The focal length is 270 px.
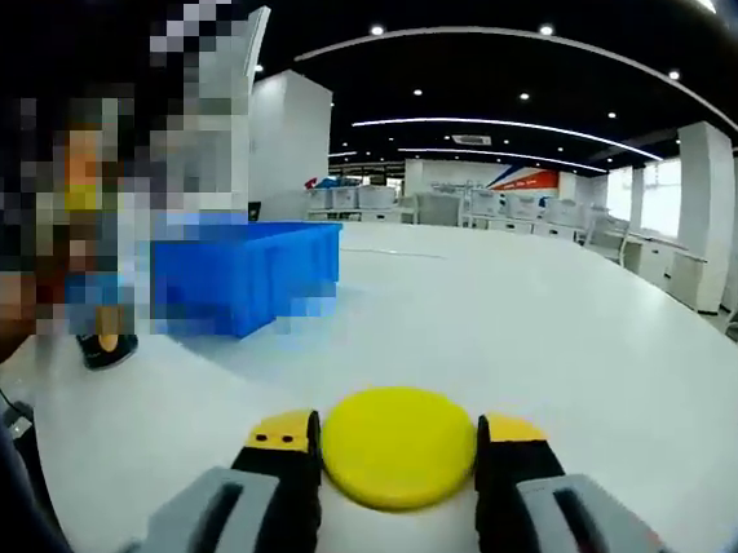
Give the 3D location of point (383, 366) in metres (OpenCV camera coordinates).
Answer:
(0.008, 0.058, 0.169)

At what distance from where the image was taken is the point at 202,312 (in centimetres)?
21.9

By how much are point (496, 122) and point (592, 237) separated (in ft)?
11.259

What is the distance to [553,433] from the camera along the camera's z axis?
0.311 ft

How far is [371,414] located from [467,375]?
0.079m

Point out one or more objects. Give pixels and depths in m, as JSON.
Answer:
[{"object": "yellow lid", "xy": [397, 447], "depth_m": 0.085}]

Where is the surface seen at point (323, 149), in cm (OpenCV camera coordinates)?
(-65.2, -173.9, 342.8)

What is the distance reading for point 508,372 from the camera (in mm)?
151

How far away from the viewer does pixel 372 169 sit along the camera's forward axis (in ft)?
18.609

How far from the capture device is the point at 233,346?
18.7cm

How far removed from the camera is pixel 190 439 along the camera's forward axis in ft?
0.314

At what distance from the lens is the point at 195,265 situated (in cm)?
19.8

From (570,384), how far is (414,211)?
2.389m

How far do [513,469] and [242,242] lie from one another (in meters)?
0.200

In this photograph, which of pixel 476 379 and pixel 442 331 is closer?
pixel 476 379

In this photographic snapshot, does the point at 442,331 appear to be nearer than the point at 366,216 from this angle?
Yes

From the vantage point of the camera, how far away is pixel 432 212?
2310 mm

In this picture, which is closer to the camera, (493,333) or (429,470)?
(429,470)
